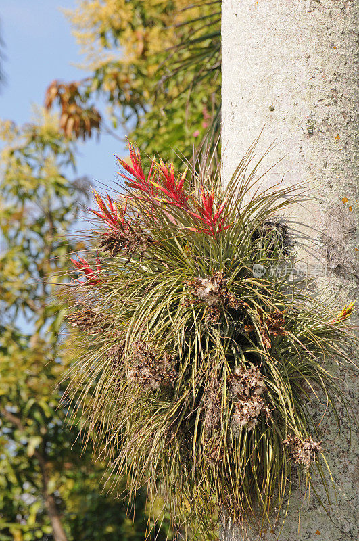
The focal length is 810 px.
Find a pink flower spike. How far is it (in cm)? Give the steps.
Pixel: (89, 270)
Edges: (70, 257), (103, 281)
Span in the image = √((103 − 70)² + (281 − 257)²) = 41 px
Real span ≈ 5.8 cm
Depth = focal length × real span ÷ span in the image = 810 × 5.8 ÷ 41 = 114.6 cm
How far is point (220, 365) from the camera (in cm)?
99.5
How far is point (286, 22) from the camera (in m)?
1.095
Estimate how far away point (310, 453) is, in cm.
94.8
